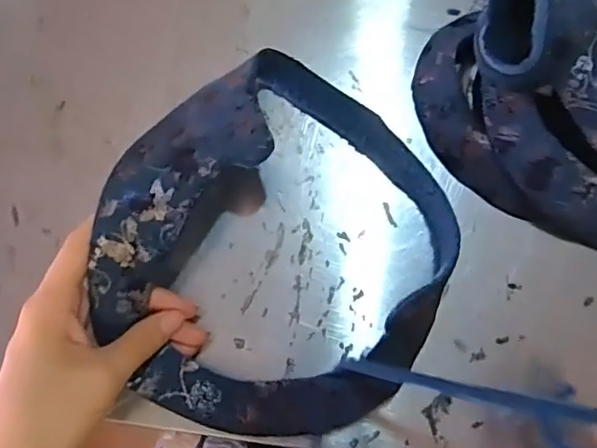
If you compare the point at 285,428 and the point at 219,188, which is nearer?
the point at 285,428

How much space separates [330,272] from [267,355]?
0.205ft

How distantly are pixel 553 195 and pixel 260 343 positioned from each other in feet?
0.649

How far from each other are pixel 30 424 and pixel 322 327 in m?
0.162

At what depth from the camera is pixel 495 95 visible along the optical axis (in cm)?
35.4

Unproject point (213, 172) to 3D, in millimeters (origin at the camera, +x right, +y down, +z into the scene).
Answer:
(-48, -29, 324)

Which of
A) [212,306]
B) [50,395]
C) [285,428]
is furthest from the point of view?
[212,306]

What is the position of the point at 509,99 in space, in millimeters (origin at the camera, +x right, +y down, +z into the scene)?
(130, -76, 351)

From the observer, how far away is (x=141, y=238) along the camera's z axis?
0.318 meters

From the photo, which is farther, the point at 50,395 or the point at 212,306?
the point at 212,306

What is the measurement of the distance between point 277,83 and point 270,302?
14.1cm

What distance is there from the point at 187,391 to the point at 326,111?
0.623 ft

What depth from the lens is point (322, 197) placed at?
0.369 metres

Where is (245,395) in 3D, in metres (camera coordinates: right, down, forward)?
(-0.030, 0.096, 0.329)

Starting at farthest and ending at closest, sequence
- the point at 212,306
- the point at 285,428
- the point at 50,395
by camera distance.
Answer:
the point at 212,306 → the point at 285,428 → the point at 50,395

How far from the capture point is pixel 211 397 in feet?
1.084

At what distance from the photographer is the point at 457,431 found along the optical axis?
0.337m

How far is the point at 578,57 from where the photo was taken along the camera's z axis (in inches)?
12.80

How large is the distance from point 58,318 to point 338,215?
17.1 cm

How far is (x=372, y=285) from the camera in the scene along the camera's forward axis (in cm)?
35.5

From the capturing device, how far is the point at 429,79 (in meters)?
0.374

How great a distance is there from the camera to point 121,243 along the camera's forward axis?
0.316 m

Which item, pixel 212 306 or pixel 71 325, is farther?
pixel 212 306
